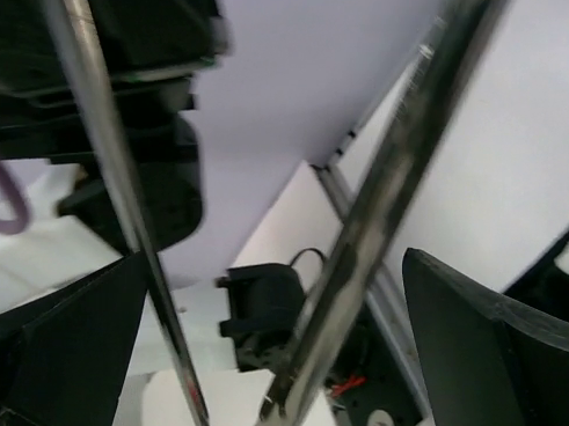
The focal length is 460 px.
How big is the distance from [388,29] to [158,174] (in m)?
0.422

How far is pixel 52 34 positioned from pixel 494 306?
112 millimetres

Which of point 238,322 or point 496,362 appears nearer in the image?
point 496,362

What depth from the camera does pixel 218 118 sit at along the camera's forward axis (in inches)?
22.87

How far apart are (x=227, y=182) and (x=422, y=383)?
37.9 cm

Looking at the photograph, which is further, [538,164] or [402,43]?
[402,43]

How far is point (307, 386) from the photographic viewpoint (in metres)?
0.136

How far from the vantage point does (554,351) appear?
6.9cm

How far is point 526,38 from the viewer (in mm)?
389

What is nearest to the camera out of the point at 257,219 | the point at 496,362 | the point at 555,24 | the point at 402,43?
the point at 496,362

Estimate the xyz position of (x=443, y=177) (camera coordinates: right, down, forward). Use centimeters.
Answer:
(14.7, -3.3, 42.1)

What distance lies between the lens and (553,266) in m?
0.296

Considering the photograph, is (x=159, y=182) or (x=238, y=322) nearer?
(x=159, y=182)

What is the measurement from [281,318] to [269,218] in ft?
1.096

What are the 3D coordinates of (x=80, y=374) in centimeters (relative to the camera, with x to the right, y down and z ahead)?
(-4.5, 3.6, 10.2)

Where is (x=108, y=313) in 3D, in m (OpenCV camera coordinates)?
(-0.045, 0.026, 0.117)

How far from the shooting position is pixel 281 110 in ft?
1.939

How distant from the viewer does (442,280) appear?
11.3cm

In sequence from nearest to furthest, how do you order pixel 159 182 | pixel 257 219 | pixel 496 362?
1. pixel 496 362
2. pixel 159 182
3. pixel 257 219

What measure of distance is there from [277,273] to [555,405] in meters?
0.334

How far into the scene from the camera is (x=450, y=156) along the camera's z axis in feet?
1.384

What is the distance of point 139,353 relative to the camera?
358 millimetres

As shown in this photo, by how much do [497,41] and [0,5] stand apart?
43.1 centimetres
